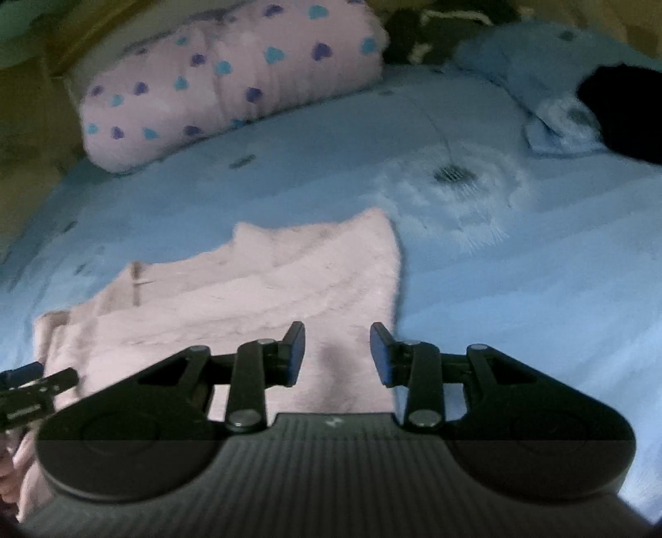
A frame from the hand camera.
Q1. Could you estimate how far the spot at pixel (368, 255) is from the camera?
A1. 0.229 meters

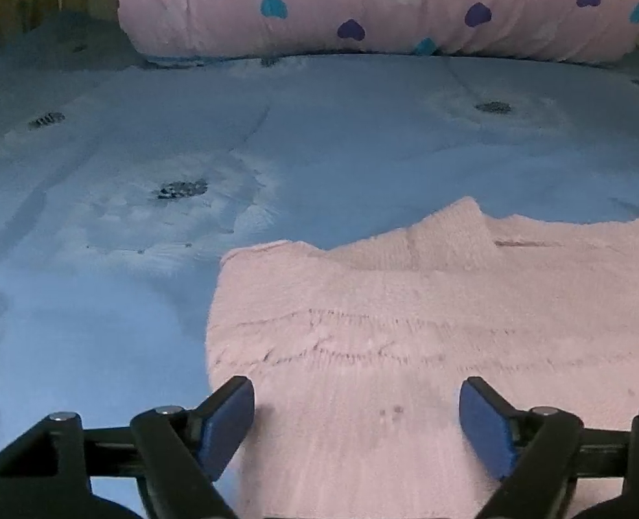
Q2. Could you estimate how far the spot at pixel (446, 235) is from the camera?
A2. 0.274 meters

